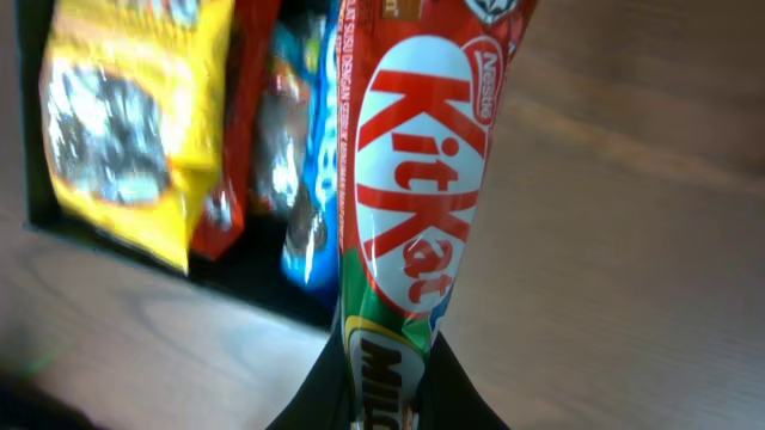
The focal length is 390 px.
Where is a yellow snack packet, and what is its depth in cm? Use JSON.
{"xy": [134, 81], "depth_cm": 19.0}
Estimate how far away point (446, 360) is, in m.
0.074
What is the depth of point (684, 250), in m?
0.230
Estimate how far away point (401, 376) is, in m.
0.066
